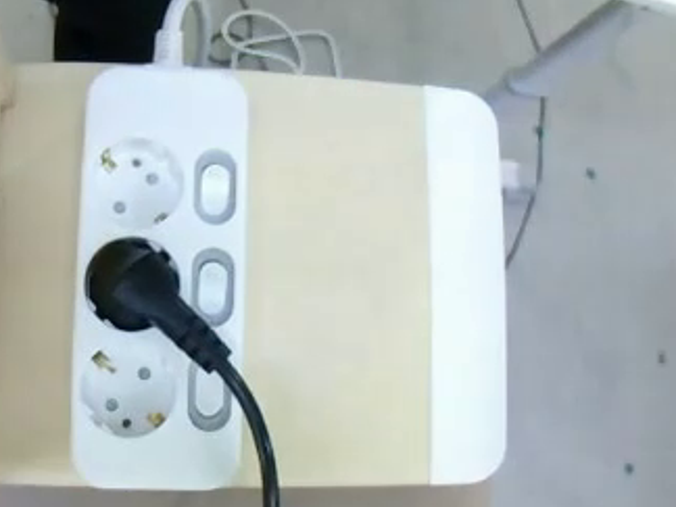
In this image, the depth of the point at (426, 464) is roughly 35.4 centimeters.
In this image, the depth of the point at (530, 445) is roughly 142.0 centimeters.
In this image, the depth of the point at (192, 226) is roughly 30.5 centimeters.
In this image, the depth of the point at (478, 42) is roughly 152.7 centimeters.
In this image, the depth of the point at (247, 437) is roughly 32.7 centimeters.
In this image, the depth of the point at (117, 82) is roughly 31.0 centimeters.
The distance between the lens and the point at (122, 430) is 28.3 centimeters.
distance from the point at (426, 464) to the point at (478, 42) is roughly 131.6 centimeters
